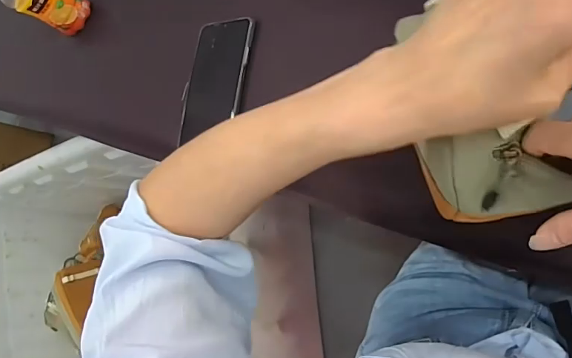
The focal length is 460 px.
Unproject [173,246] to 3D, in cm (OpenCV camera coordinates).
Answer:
(-7.2, 4.0, 27.8)

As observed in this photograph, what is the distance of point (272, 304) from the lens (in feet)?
3.089

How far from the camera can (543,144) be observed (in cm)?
21.9

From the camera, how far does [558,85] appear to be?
184mm

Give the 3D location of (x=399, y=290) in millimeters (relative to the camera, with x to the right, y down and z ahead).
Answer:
(141, 141, 553)

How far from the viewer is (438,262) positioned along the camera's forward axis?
545 millimetres

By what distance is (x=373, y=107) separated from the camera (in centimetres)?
20.4

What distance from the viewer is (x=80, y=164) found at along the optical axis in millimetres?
838

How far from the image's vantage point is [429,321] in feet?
1.642

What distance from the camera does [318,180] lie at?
628mm

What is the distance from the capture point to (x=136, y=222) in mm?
283
